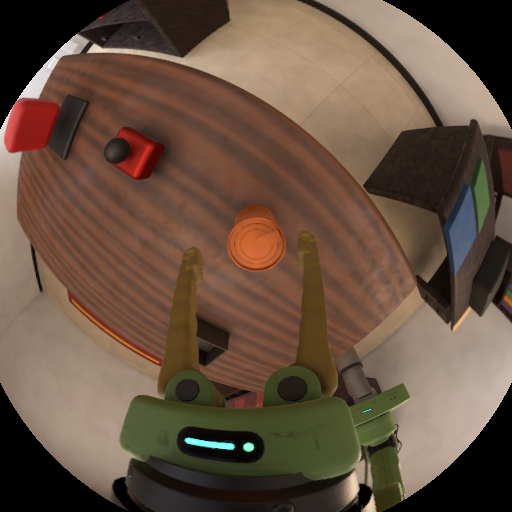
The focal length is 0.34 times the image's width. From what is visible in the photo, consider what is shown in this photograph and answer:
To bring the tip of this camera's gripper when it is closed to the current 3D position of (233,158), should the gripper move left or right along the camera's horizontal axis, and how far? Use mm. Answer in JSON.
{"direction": "left", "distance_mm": 24}

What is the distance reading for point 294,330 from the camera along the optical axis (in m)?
0.359

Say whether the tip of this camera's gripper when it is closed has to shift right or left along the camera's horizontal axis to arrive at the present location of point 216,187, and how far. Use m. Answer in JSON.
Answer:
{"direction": "left", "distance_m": 0.049}

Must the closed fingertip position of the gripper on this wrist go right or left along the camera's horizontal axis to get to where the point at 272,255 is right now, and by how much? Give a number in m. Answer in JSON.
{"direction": "right", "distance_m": 0.026}

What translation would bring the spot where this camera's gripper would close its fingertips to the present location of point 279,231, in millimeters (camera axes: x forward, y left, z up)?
(3, -32, 19)

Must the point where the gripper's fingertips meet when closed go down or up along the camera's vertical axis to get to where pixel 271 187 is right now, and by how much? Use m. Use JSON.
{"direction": "up", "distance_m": 0.091}

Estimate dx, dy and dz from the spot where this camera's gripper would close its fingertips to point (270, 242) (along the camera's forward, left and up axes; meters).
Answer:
(0.006, -0.023, 0.007)

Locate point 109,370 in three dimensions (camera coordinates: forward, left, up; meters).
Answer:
(1.671, 2.464, -1.925)

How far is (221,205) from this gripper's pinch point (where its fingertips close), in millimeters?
105

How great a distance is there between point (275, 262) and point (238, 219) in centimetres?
6.6

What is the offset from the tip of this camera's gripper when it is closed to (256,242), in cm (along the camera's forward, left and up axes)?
(0.8, -0.8, 0.7)

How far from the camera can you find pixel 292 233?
0.861ft

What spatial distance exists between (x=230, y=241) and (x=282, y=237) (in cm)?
5.5

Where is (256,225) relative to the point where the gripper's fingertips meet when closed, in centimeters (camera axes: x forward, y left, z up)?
(0.0, -0.8, 2.4)

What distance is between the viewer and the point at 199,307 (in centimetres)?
32.4

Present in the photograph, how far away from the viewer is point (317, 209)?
0.808 feet

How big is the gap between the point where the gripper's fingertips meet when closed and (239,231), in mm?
21

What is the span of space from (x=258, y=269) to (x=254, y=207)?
88mm

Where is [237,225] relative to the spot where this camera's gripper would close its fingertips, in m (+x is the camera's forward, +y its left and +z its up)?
(-0.004, 0.011, 0.024)

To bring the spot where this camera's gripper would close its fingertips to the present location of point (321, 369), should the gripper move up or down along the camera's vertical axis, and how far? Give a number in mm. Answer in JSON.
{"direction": "down", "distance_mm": 46}
